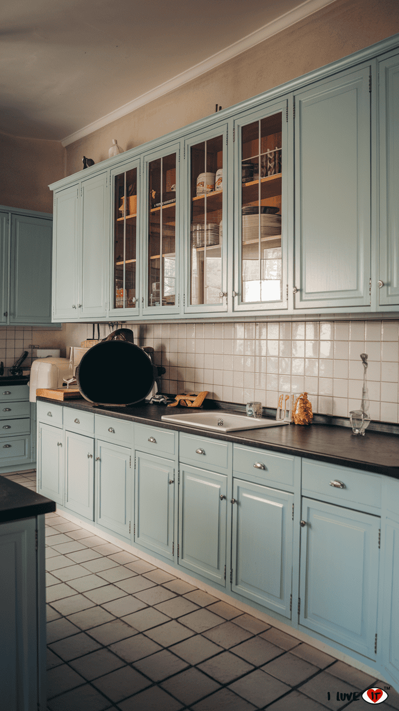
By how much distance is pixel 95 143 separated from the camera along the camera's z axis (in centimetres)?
464

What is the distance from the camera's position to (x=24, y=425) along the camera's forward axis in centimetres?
479

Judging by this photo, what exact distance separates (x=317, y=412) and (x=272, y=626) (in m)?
1.07

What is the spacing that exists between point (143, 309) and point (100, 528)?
1482mm

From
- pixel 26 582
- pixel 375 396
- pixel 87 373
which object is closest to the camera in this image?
pixel 26 582

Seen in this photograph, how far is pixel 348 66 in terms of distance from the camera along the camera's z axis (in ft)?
7.18

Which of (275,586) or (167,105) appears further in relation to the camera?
(167,105)

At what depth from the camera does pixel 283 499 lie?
2119 mm

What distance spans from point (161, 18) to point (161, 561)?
3202 mm

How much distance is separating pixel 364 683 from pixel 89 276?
311cm

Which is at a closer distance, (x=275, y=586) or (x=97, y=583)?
(x=275, y=586)

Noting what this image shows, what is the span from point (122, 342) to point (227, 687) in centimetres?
205

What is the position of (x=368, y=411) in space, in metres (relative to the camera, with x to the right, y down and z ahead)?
(0.84, 0.28, 2.46)

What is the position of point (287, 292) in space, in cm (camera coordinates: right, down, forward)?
(43, -31, 244)

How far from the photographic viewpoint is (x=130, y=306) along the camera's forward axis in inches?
136

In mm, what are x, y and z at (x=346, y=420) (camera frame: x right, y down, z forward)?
(759, 337, 2561)

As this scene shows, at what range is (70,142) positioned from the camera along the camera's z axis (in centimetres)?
503

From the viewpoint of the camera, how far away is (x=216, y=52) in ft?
10.9

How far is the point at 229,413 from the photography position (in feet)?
10.0

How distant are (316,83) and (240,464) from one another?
1.82m

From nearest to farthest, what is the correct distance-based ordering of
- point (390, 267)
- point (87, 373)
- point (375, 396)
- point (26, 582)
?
point (26, 582)
point (390, 267)
point (375, 396)
point (87, 373)

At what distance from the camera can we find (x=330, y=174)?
7.44ft
